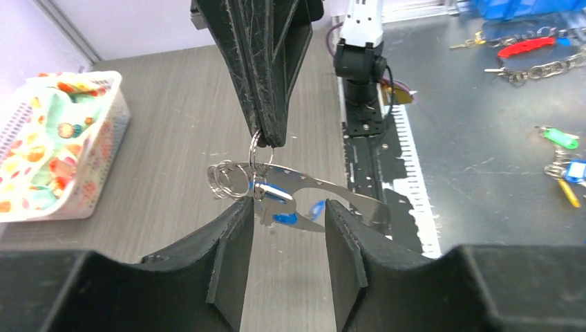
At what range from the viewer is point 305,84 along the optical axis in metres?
0.688

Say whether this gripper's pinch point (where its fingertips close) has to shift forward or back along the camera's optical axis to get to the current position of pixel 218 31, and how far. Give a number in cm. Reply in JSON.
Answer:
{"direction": "back", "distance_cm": 2.5}

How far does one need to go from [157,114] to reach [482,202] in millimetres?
699

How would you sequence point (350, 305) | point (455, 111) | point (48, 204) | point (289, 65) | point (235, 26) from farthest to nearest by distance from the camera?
point (455, 111) → point (48, 204) → point (289, 65) → point (235, 26) → point (350, 305)

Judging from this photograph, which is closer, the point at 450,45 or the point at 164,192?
the point at 164,192

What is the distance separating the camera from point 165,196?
1.922 ft

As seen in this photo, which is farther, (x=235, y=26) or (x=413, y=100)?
(x=413, y=100)

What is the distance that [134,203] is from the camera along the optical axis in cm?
59.0

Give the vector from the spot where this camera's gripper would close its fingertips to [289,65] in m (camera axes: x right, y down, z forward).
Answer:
(0.001, -0.073, 0.011)

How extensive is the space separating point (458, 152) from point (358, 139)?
17.7cm

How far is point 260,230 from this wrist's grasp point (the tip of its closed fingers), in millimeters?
380

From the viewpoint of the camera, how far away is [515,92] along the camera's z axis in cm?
57.3

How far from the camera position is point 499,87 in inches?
23.05

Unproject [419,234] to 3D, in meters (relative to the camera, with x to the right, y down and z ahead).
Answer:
(0.199, 0.103, 0.465)

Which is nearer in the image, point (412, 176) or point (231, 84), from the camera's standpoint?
point (412, 176)

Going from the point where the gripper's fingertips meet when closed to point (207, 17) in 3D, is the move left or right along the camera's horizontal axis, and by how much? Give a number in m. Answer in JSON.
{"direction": "left", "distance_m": 0.033}

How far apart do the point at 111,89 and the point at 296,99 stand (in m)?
0.394

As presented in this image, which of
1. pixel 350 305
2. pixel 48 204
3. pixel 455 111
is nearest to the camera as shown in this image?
pixel 350 305

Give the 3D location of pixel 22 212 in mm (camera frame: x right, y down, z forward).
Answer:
(-449, 74, 491)

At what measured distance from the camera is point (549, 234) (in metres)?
0.432

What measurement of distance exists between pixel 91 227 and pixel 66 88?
0.312 meters

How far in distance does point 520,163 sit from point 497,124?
0.086 m

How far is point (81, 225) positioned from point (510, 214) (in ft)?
2.503

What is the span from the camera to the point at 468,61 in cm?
63.6

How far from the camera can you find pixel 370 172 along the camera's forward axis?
53.7 cm

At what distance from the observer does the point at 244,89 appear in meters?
0.131

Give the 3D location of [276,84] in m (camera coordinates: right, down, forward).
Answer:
(-0.007, -0.038, 0.135)
